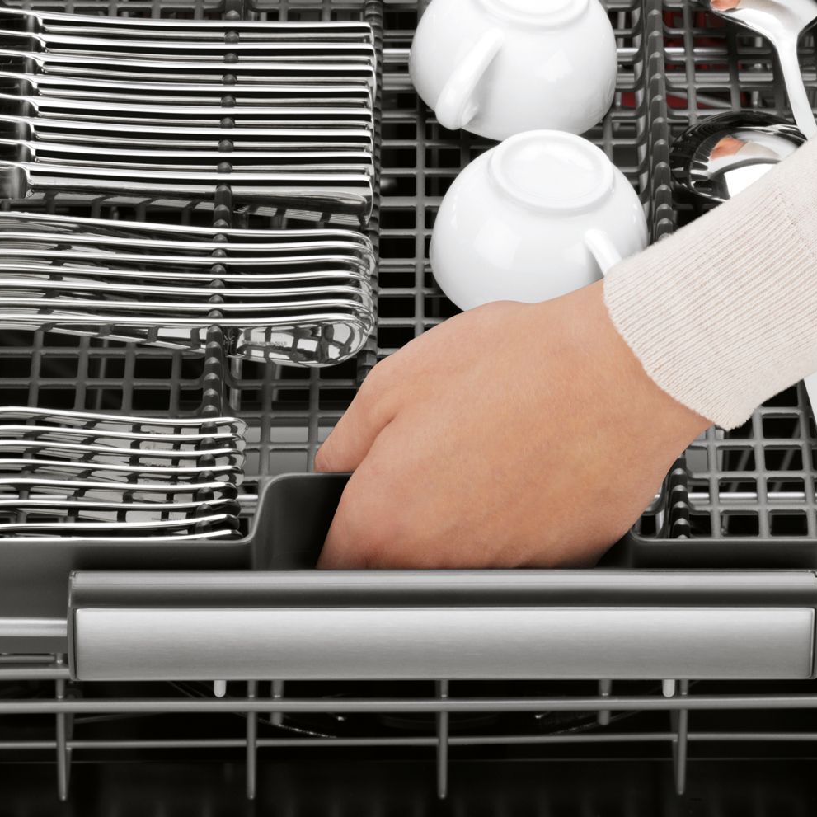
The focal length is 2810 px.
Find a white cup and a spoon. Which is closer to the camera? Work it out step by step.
White cup: pixel (532, 221), depth ≈ 86.0 cm
Spoon: pixel (781, 26), depth ≈ 94.8 cm
Comparison: 86.0 < 94.8
Answer: white cup
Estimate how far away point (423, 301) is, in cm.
88.7
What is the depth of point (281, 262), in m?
0.86
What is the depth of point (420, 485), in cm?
79.9
